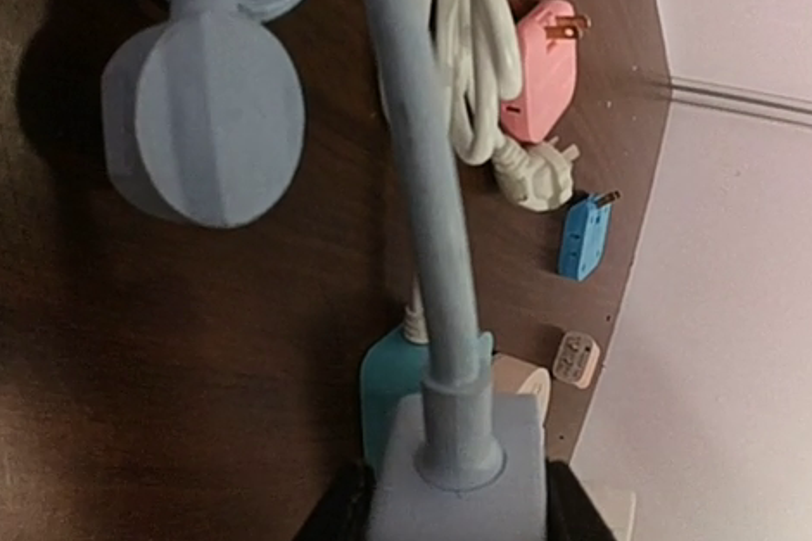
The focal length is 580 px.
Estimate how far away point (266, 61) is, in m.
0.09
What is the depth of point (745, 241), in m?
0.71
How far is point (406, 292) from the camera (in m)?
0.22
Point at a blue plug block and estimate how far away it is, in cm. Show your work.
Position in the image: (588, 220)
Endpoints: (576, 278), (591, 196)
Span in pixels = √((591 − 576)² + (278 − 196)²) = 83 px
True span ≈ 5.8 cm
Distance = focal length × true span ÷ span in pixels = 580 × 5.8 ÷ 83 = 40.5 cm
